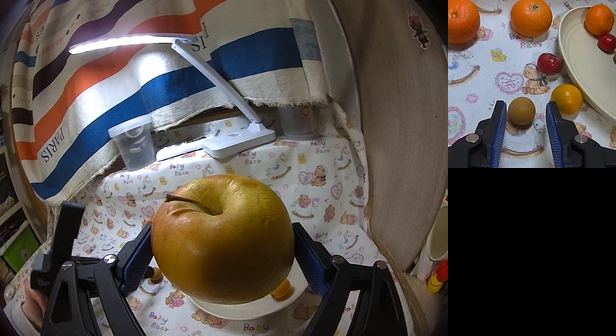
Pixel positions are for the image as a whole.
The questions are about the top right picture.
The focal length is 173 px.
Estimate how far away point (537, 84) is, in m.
0.174
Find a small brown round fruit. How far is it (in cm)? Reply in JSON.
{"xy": [521, 110], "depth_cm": 13.2}
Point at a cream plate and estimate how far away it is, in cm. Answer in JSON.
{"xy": [595, 76], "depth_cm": 19.2}
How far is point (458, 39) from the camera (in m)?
0.165
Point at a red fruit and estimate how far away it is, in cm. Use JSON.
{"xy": [549, 64], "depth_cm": 16.8}
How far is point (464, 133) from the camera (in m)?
0.129
